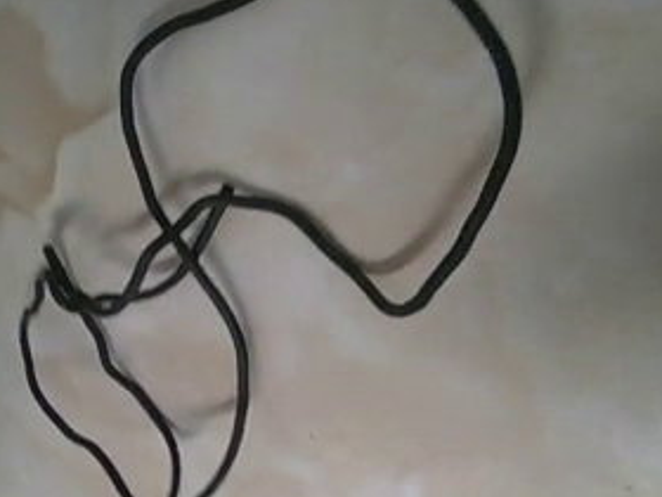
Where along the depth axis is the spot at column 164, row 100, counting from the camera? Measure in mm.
135 millimetres
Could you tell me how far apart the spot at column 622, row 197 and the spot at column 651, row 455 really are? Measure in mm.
35 millimetres
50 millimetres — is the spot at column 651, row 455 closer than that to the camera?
no
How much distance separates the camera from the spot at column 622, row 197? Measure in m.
0.108 metres
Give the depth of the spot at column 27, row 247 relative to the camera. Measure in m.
0.169 metres
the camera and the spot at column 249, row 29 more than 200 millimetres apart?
no
